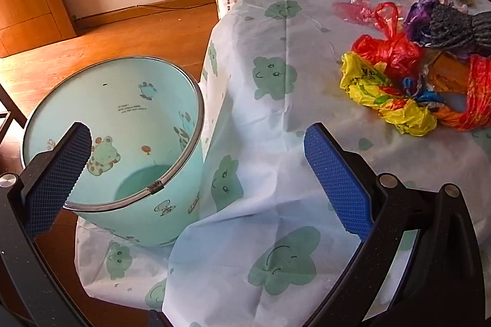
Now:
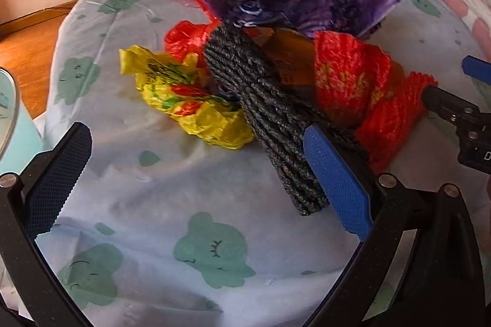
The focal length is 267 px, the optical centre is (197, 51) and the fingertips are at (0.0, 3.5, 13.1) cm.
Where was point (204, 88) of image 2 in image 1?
[398, 89]
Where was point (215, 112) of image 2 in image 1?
[415, 107]
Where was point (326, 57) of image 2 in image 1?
[476, 74]
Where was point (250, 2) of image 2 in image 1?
[429, 28]
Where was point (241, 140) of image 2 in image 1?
[427, 129]
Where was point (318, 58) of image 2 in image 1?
[471, 75]
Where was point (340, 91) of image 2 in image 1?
[481, 100]
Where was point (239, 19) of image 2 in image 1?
[421, 41]
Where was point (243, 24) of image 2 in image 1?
[423, 45]
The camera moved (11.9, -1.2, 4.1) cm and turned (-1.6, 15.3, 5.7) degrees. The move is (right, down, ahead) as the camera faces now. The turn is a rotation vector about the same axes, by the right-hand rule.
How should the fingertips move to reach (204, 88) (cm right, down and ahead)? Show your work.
In image 1: (398, 89)
Lens distortion: too large to triangulate
Depth by eye ≈ 18.4 cm
Right of the camera = (x − centre x) × depth / focal length = (204 − 197) × 18.4 / 267 = 0.5 cm
Down from the camera = (y − centre y) × depth / focal length = (88 − 51) × 18.4 / 267 = 2.5 cm
Offset = (right, down, depth) − fingertips = (0.5, 2.5, 18.4) − (0.0, 3.5, 13.1) = (0.5, -1.0, 5.3) cm
Between the fingers? no
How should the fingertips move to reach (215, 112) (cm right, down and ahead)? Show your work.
In image 1: (415, 107)
Lens distortion: too large to triangulate
Depth by eye ≈ 15.7 cm
Right of the camera = (x − centre x) × depth / focal length = (215 − 197) × 15.7 / 267 = 1.1 cm
Down from the camera = (y − centre y) × depth / focal length = (112 − 51) × 15.7 / 267 = 3.6 cm
Offset = (right, down, depth) − fingertips = (1.1, 3.6, 15.7) − (0.0, 3.5, 13.1) = (1.1, 0.1, 2.6) cm
Between the fingers? no
